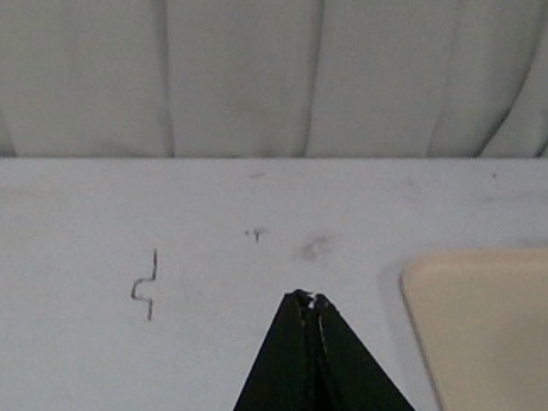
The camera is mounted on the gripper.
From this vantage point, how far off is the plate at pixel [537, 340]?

around 0.451m

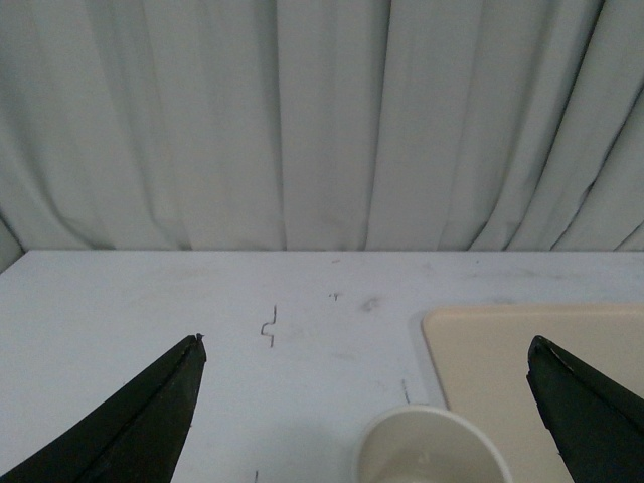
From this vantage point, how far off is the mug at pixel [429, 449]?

around 0.294m

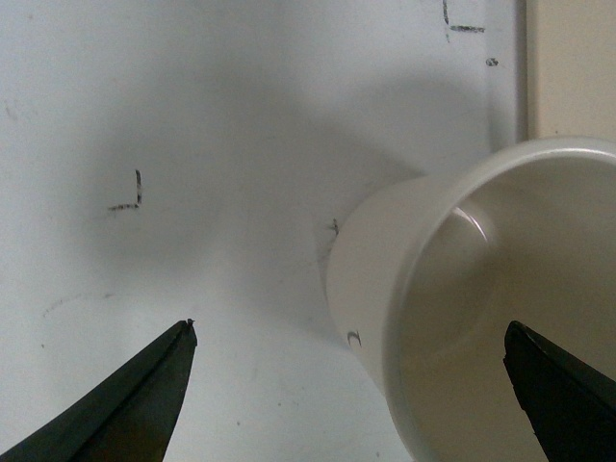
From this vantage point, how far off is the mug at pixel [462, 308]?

around 0.177m

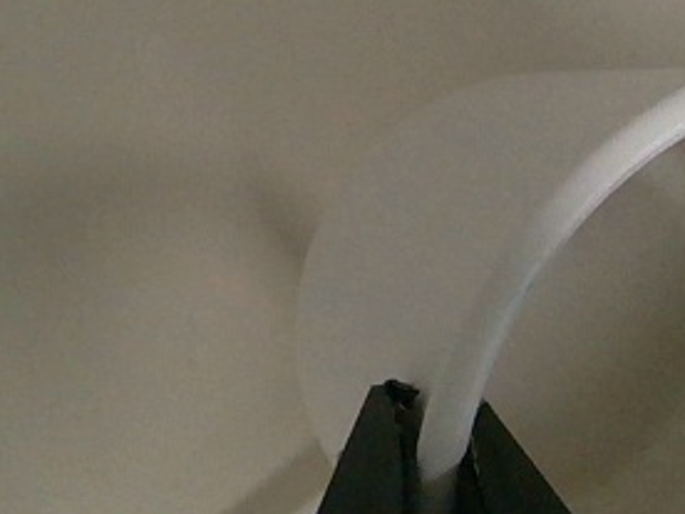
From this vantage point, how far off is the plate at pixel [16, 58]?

around 0.227m

